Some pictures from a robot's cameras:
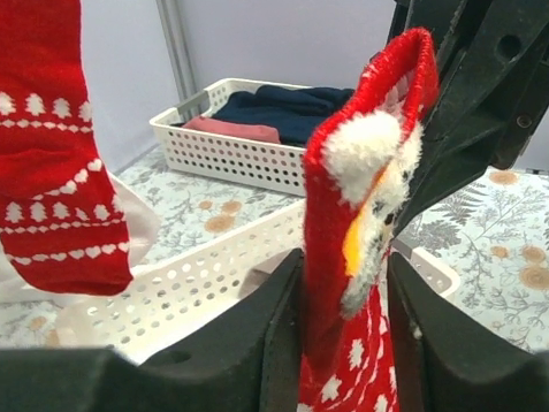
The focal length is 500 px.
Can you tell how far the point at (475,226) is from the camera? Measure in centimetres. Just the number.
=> 60.3
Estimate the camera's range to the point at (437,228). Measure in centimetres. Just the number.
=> 61.1
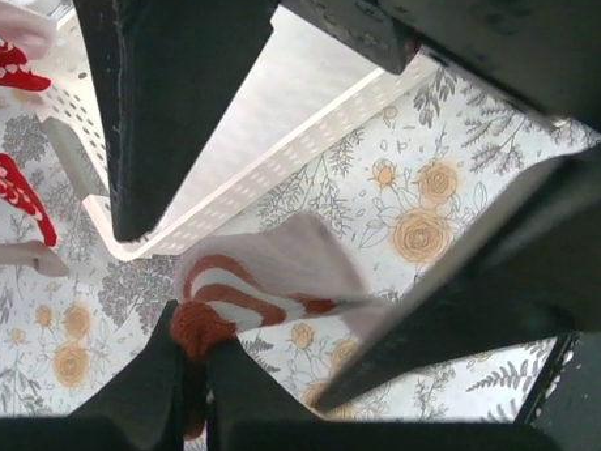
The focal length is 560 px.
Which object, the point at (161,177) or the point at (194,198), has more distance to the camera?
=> point at (194,198)
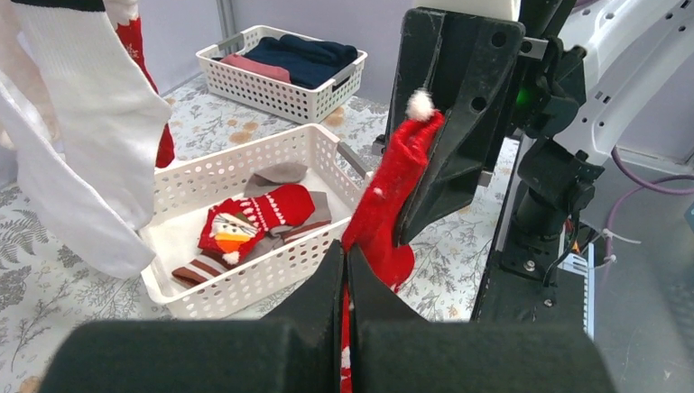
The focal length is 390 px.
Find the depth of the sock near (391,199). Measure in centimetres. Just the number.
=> 13.6
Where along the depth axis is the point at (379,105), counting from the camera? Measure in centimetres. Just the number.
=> 82.2
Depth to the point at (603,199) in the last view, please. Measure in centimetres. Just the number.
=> 62.5
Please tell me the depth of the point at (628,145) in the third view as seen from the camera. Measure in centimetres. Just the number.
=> 73.3
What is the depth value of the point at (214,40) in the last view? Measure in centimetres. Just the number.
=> 95.2
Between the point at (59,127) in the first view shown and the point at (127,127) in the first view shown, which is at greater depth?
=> point at (127,127) in the first view shown
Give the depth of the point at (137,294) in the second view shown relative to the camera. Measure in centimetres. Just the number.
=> 48.2
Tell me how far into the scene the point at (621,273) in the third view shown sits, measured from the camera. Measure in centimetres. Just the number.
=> 51.1
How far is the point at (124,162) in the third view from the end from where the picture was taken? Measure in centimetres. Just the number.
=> 88.7
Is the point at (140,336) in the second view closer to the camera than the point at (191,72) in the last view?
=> yes
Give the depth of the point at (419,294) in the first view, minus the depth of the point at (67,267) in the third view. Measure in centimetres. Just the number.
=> -39.2
